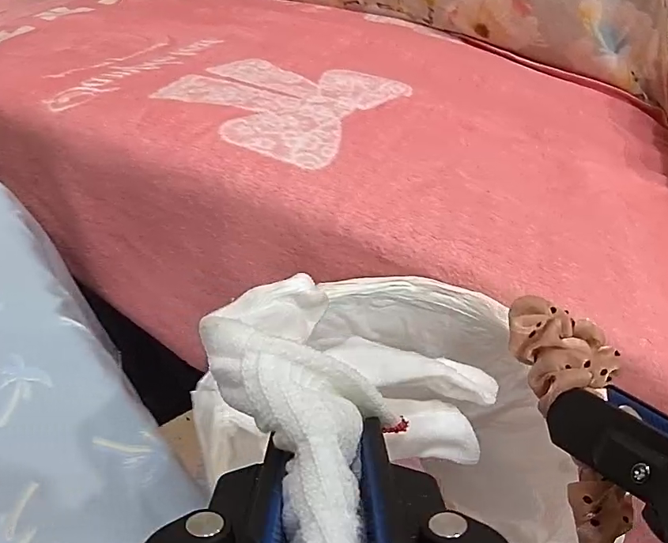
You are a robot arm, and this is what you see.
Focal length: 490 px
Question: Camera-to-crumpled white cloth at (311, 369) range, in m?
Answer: 0.11 meters

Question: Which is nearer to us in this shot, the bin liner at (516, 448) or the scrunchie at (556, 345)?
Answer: The scrunchie

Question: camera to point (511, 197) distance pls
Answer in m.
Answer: 0.42 meters

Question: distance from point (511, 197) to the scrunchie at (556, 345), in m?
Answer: 0.31 meters

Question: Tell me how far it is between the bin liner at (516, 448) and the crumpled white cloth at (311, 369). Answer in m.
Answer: 0.30 meters

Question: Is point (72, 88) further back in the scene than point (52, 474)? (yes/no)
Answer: Yes

